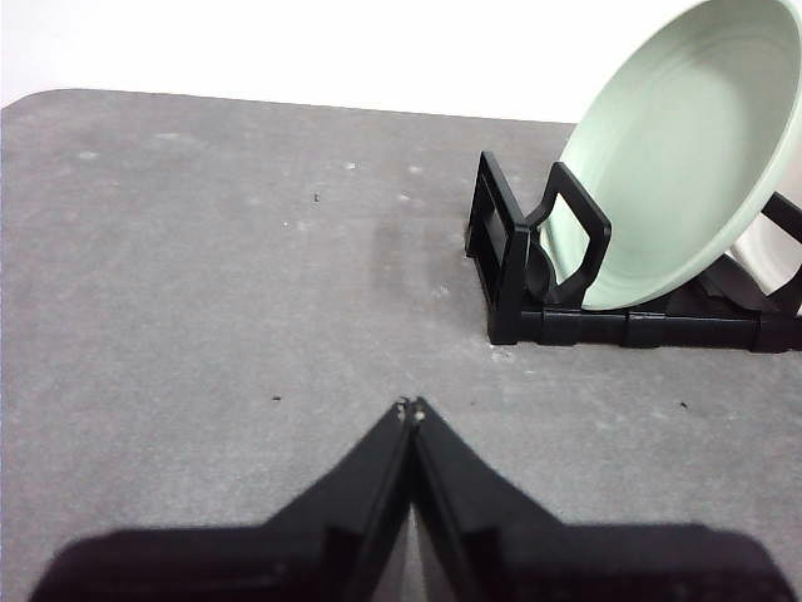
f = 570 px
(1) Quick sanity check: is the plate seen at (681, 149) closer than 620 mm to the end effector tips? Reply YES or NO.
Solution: YES.
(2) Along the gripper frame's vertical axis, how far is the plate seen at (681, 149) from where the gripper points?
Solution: Up 37 mm.
